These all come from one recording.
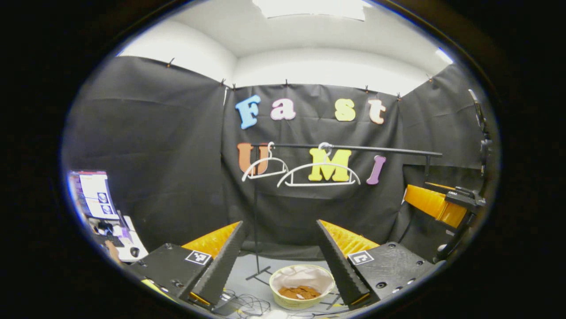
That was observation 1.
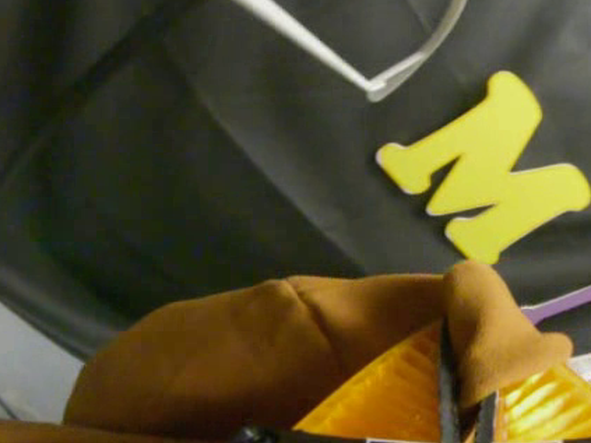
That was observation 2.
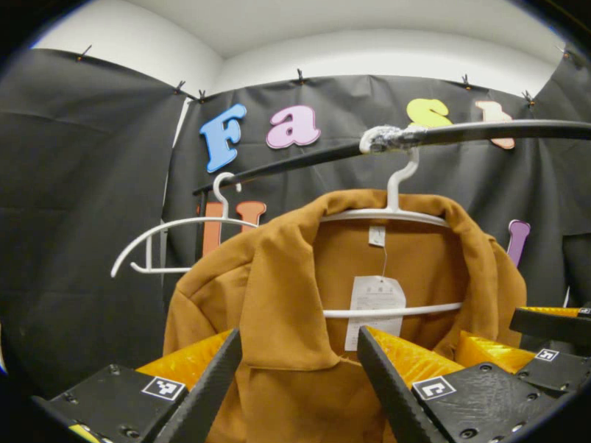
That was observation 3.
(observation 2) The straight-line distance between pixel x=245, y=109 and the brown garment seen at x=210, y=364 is 54 cm.
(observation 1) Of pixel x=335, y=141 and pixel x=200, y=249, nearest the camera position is pixel x=200, y=249.
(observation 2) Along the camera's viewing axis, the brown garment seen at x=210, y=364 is 18 cm out.
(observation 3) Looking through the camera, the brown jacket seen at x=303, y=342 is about 16 cm away.
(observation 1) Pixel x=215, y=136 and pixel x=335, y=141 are 103 cm apart.
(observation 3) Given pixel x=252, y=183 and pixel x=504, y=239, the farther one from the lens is pixel x=252, y=183.
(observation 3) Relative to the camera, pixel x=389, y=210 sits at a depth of 18 cm.
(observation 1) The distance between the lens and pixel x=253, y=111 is 119 cm.
